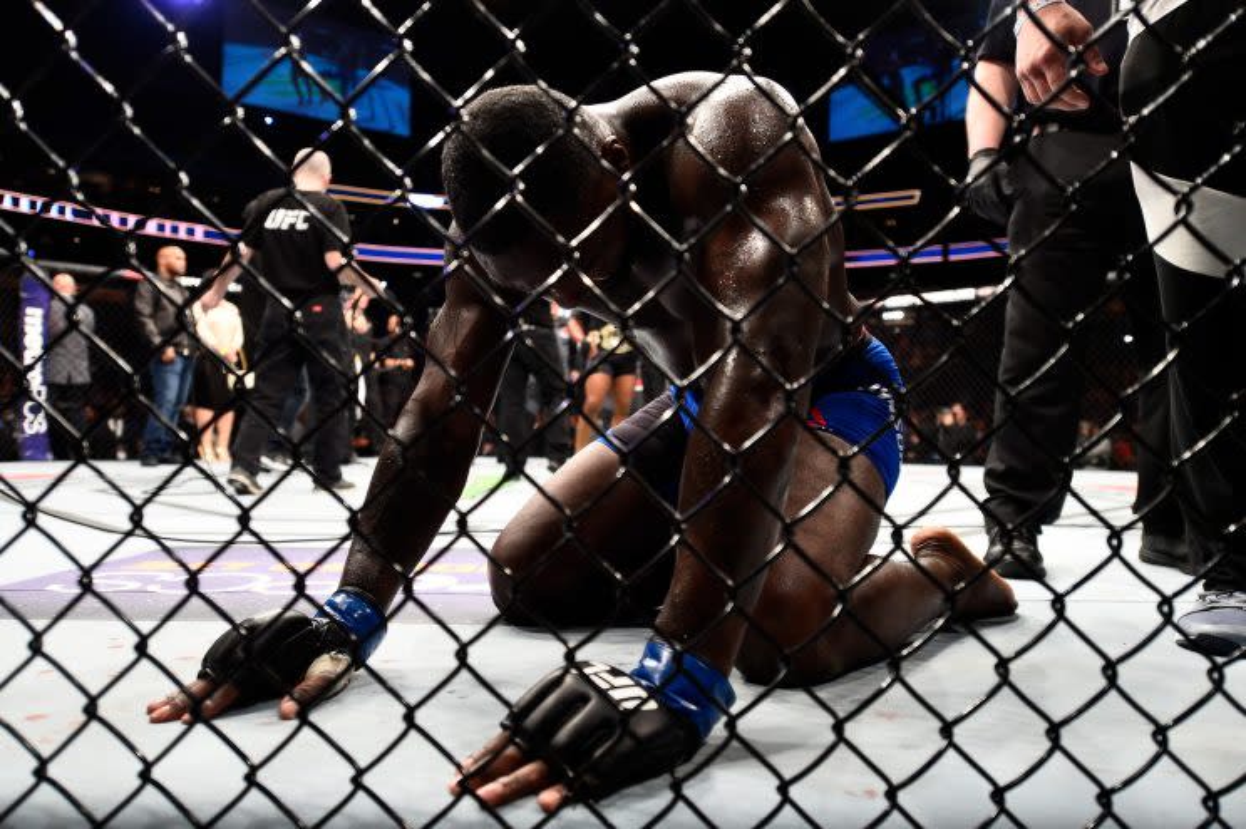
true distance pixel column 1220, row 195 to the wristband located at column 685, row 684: 2.8 ft
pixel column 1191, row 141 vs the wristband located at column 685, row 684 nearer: the wristband located at column 685, row 684
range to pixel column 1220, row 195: 4.2 ft
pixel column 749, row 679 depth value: 4.3 ft
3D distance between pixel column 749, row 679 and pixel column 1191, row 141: 2.6 ft
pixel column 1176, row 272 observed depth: 4.6 ft
